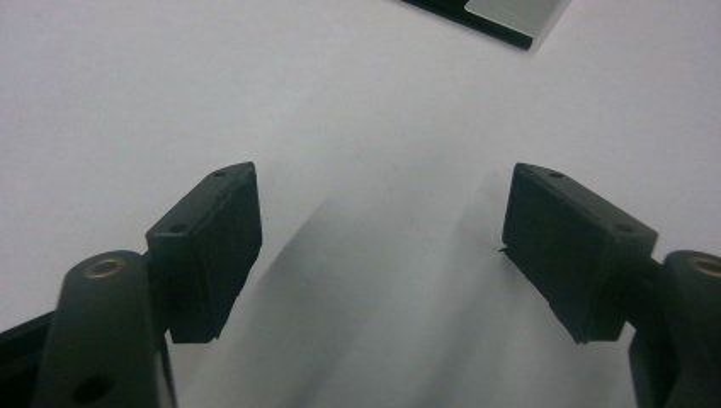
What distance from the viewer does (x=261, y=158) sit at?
0.126m

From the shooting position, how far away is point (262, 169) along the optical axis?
124 millimetres

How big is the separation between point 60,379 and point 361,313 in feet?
0.222

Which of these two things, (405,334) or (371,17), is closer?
(405,334)

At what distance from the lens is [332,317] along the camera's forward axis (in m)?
0.102

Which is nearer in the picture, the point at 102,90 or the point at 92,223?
the point at 92,223

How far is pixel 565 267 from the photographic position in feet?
0.254

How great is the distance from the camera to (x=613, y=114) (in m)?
0.123

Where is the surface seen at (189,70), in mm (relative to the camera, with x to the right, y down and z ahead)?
(-68, -53, 146)

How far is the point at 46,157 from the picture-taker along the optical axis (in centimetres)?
13.2

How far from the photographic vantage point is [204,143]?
0.427 feet

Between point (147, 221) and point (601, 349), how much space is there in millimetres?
137

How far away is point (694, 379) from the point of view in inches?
1.89

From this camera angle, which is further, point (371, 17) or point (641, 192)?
point (371, 17)

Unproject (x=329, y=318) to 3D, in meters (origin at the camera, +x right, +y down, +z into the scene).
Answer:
(-0.009, 0.031, 0.101)

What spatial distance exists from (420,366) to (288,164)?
0.074m

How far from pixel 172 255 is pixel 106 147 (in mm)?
91
